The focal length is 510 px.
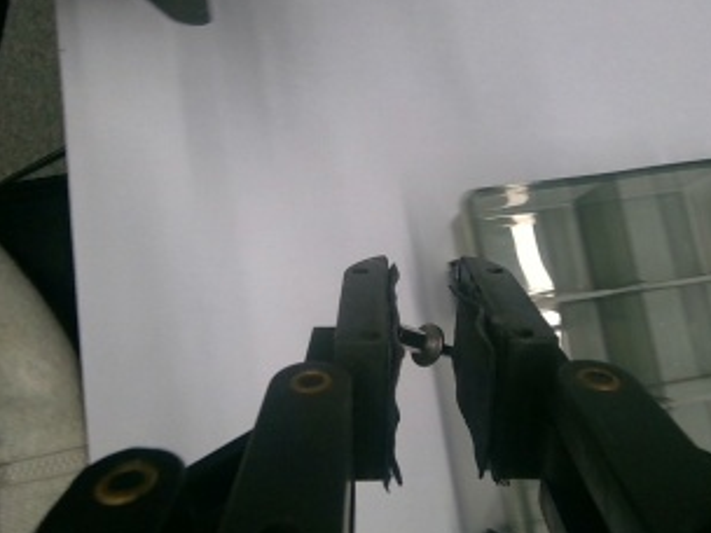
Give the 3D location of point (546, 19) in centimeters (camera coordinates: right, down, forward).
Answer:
(10.2, -13.1, 26.5)

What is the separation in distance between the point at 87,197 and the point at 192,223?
0.050m

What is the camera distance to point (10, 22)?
90.5cm

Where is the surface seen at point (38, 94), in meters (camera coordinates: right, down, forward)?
(-0.540, -0.294, 0.888)

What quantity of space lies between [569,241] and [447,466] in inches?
4.82

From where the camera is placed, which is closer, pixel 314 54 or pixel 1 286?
pixel 314 54

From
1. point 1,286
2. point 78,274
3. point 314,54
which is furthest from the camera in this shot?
point 1,286

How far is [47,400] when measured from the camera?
266mm

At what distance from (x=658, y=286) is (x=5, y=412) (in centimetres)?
32.6

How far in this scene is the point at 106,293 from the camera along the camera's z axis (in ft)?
0.770

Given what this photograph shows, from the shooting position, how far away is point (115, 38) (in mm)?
253

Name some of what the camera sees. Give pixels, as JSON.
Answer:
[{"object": "small screw", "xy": [424, 342]}]

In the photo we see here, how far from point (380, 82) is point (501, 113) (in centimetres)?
6.4

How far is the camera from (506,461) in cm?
7.7

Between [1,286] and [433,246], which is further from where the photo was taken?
[1,286]

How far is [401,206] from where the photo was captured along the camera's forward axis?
0.247 meters

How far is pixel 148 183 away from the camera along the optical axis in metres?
0.243

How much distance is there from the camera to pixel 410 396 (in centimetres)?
23.5
